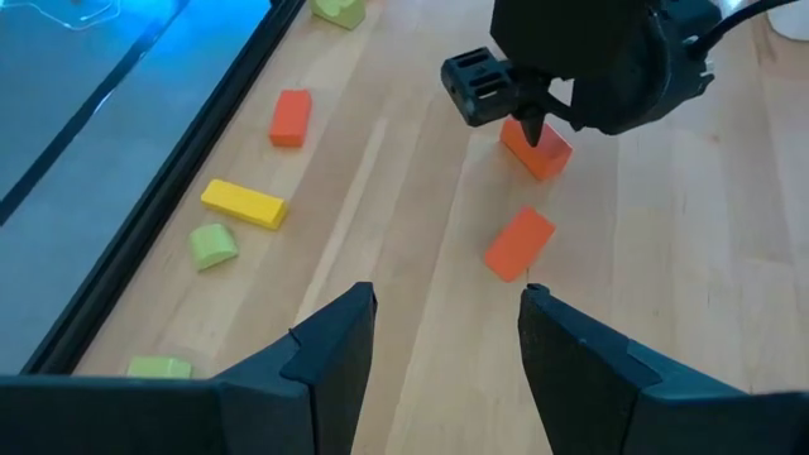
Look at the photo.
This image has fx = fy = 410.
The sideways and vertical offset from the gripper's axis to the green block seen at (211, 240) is 17 centimeters to the left and 7 centimeters down.
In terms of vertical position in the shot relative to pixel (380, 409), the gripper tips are further up.
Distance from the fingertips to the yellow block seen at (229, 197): 30 centimeters.
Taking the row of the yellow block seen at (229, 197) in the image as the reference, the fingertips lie below it.
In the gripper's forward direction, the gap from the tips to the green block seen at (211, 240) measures 22 centimeters.
